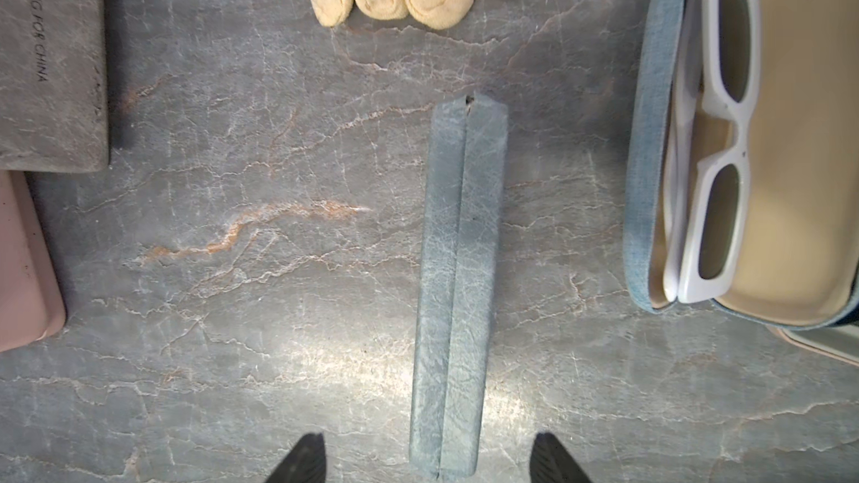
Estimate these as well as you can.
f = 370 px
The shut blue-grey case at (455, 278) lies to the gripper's right.
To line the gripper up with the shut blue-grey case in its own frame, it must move 4 millimetres up.
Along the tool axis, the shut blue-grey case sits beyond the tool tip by 77 millimetres.
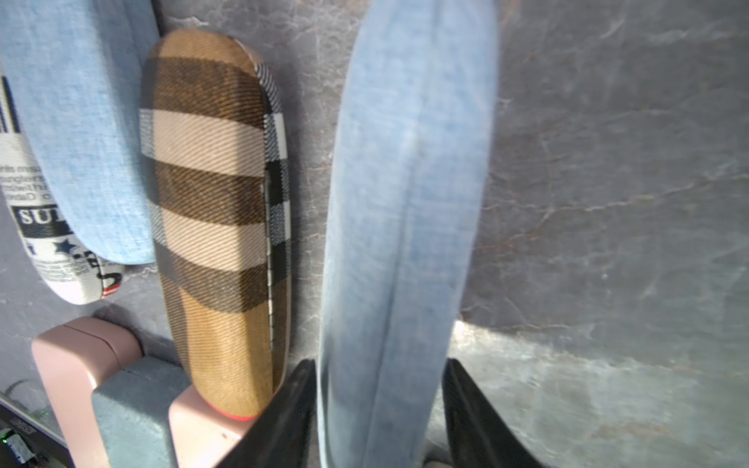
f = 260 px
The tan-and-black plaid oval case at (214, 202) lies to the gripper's left.
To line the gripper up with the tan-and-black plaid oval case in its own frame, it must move 55 millimetres up.
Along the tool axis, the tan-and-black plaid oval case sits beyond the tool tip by 20 millimetres.
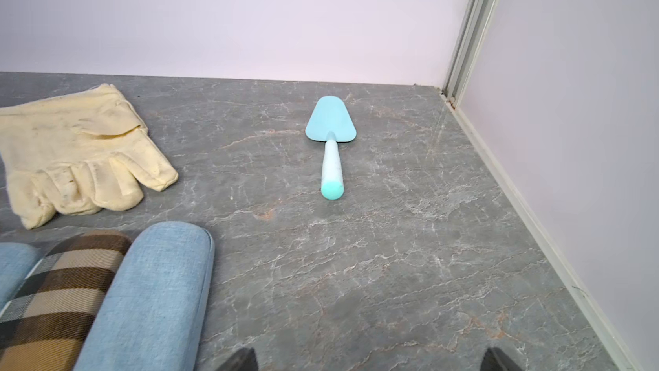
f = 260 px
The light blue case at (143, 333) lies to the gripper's left.
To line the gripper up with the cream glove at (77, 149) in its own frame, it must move 10 millimetres up.
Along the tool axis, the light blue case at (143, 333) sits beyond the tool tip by 68 millimetres.
